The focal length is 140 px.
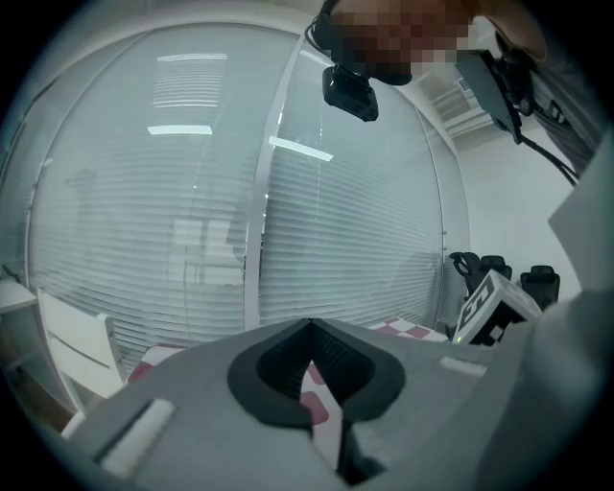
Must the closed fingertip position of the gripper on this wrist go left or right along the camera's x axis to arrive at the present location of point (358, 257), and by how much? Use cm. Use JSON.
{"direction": "right", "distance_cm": 15.5}

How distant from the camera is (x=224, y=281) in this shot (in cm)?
30.5

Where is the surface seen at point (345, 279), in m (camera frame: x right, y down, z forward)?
(0.118, 0.105, 0.436)

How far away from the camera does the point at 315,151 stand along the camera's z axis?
1.294 feet

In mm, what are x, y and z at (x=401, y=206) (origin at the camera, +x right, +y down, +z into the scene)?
(399, -168, 543)

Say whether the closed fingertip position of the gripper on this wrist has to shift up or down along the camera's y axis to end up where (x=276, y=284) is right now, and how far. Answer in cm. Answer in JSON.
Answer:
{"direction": "down", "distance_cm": 4.5}

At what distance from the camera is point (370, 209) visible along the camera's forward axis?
0.47 m

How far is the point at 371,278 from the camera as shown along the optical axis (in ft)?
1.56

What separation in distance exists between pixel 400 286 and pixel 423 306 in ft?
1.00

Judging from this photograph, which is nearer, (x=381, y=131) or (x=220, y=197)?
(x=220, y=197)

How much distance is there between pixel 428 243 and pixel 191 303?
0.99 meters

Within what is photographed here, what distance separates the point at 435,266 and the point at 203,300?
105.7 centimetres

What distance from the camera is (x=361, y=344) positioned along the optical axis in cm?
6.4

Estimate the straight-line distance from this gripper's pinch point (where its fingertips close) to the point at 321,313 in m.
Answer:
0.33

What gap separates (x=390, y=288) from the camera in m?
0.52

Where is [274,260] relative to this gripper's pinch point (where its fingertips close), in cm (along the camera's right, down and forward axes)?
(-9.0, -1.7, 24.6)

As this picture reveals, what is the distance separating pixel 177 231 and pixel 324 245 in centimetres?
37.6

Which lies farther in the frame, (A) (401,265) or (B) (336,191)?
(A) (401,265)

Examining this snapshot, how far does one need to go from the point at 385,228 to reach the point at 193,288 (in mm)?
618

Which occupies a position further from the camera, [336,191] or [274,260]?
[336,191]

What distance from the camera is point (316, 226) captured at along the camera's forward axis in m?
0.40

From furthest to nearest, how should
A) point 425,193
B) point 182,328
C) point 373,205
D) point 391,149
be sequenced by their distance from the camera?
1. point 425,193
2. point 391,149
3. point 373,205
4. point 182,328

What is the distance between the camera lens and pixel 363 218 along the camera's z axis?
46.0 cm

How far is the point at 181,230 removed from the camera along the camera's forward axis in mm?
267

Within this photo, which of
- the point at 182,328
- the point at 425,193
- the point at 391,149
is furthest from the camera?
the point at 425,193

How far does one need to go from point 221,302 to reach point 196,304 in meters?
0.06

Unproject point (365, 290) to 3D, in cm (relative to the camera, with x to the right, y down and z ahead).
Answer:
(19.6, 15.1, 46.5)
